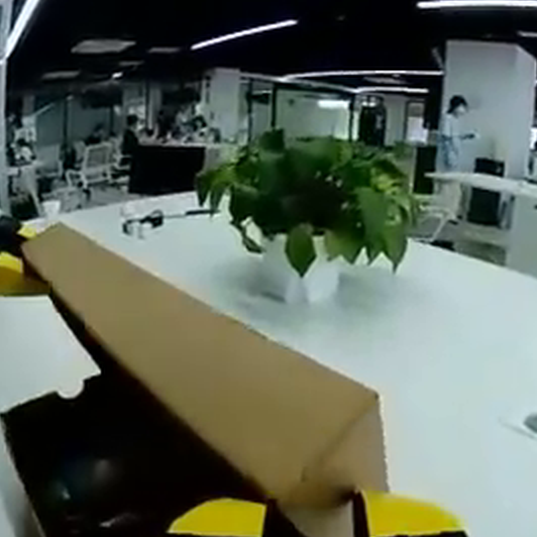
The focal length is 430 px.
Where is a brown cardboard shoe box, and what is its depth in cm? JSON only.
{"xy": [200, 412], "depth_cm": 12.6}
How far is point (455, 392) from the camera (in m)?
0.52
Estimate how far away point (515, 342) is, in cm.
64.7
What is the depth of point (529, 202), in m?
2.76
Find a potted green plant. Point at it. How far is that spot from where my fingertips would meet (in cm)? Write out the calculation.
Where the fingertips would meet: at (348, 479), depth ≈ 12.8 cm
Potted green plant: at (321, 202), depth ≈ 63.6 cm
Forward = object depth - fingertip depth = 63.6 - 12.8 = 50.8 cm
Right of the fingertips ≈ 0.2 cm
Down from the fingertips ≈ -21.2 cm
Total distance = sqrt(forward^2 + right^2 + down^2) = sqrt(50.8^2 + 0.2^2 + (-21.2)^2) = 55.0 cm
